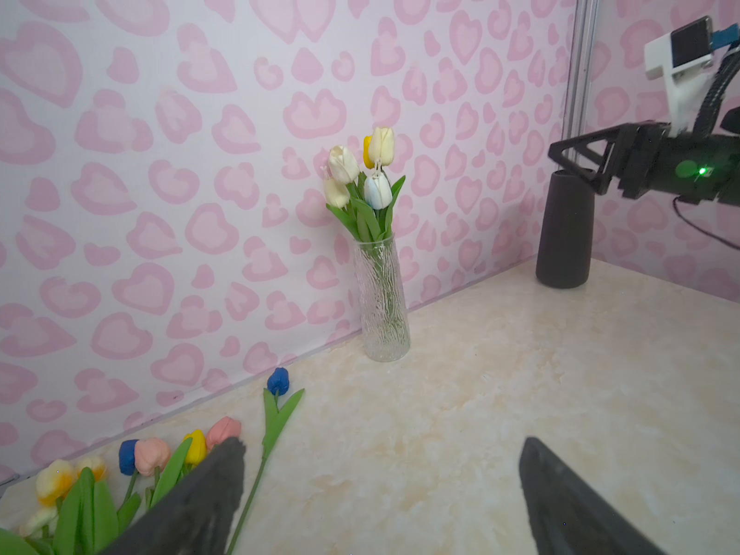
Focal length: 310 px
Moving your eyes upward from the bottom of the picture, which do you hit first: the black cylinder @ (x=567, y=230) or the broad leaf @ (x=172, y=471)?
[A] the black cylinder
[B] the broad leaf
[B]
Scanning the image like a line of English text, which would you come to first, the black cylinder @ (x=567, y=230) or the vase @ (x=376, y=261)?
[A] the vase
[B] the black cylinder
[A]
If a depth image from this camera shows near things brighter, would the broad leaf appear brighter than the black cylinder @ (x=567, y=230)?
[A] no
[B] yes
[B]
If this image had been mistakenly mirrored left-to-right, on which side of the vase would the broad leaf appear, left or right?
[A] right
[B] left
[A]
Starting at the black cylinder @ (x=567, y=230) and applying the offset to the broad leaf twice, on which side of the broad leaf do you land, left or right?
[A] right
[B] left
[B]
Would an on-camera flash light the broad leaf more strongly than the black cylinder @ (x=567, y=230)?
[A] no
[B] yes
[B]
